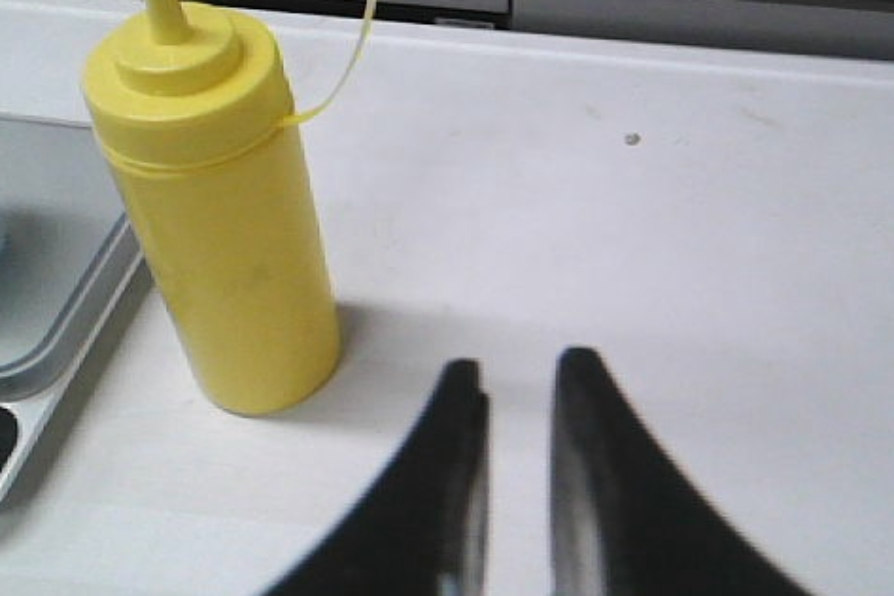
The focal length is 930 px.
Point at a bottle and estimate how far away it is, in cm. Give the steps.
Pixel: (188, 91)
Edges: (124, 204), (300, 152)
Apparent span = √((300 − 124)² + (204 − 152)²) = 184 px
Real span ≈ 5.7 cm
Distance = focal length × real span / apparent span = 930 × 5.7 / 184 = 28.8 cm
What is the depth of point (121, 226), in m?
0.41
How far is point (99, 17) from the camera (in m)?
0.58
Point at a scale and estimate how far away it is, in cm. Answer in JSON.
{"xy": [6, 343], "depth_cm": 36.9}
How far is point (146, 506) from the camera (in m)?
0.36
